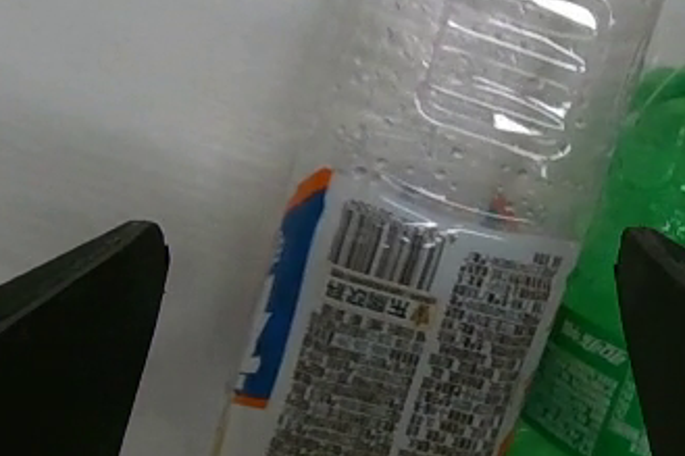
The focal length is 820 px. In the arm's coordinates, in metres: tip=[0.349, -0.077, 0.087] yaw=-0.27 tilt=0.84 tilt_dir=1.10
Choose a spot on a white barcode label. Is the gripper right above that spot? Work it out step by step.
White barcode label: pixel (411, 352)
Where the gripper would land: (378, 236)
Offset right in the picture ≈ 0.006 m
Offset up in the picture ≈ -0.023 m
Picture right, in the arm's axes = (cos(yaw), sin(yaw)) = (cos(-0.27), sin(-0.27)) = (0.964, -0.267)
Picture up, in the arm's axes = (-sin(yaw), cos(yaw)) = (0.267, 0.964)
Move = offset right × picture right + offset up × picture up = 0.006 × (0.964, -0.267) + (-0.023) × (0.267, 0.964) = (0.000, -0.024) m
Goal = tip + move = (0.349, -0.077) + (0.000, -0.024) = (0.349, -0.101) m
Distance to move = √(0.000² + (-0.024)²) = 0.024 m
Lined up (within 0.02 m)? 0.024 ≥ 0.02, so no
